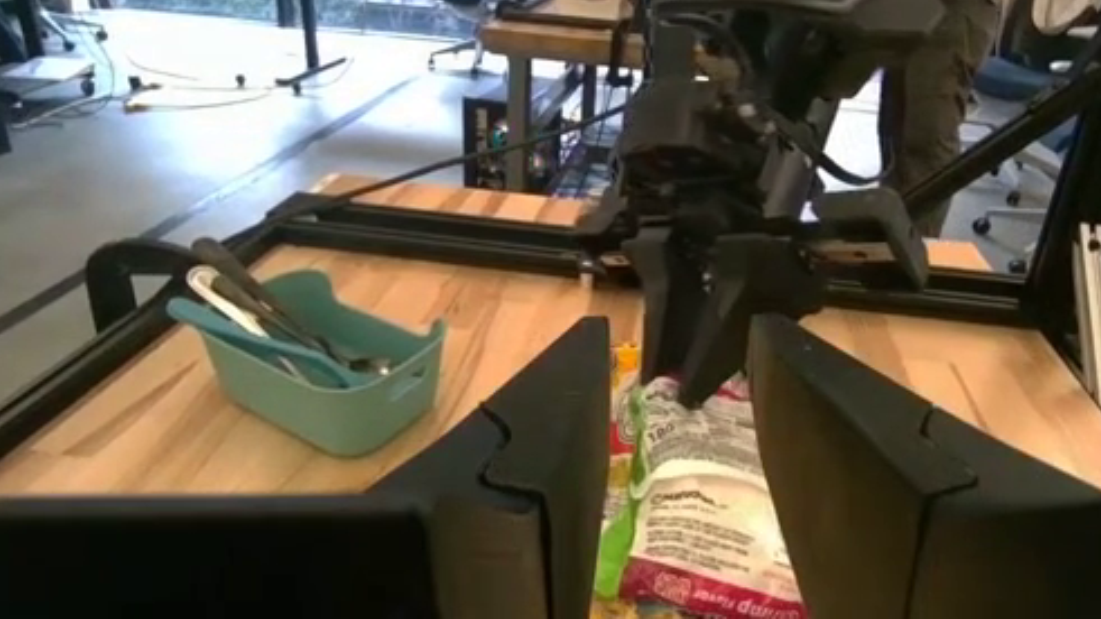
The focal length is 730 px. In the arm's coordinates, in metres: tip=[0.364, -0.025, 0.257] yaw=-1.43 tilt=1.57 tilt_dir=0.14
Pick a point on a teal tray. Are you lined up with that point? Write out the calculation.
Teal tray: at (346, 420)
Where the gripper would land if lowered vertically: below the image
Error right in the image: about -0.160 m
Error up in the image: about 0.266 m
Image right, in the arm's axes = (cos(yaw), sin(yaw)) = (cos(-1.43), sin(-1.43)) = (0.140, -0.990)
Image up, in the arm's axes = (-sin(yaw), cos(yaw)) = (0.990, 0.140)
Move = error right * image right + error up * image up = -0.160 * (0.140, -0.990) + 0.266 * (0.990, 0.140) = (0.241, 0.196) m
New position = tip + move = (0.364, -0.025) + (0.241, 0.196) = (0.605, 0.171) m
Length of the move = sqrt(0.241^2 + 0.196^2) = 0.311 m
Lined up (within 0.02 m)? 0.311 >= 0.02, so no
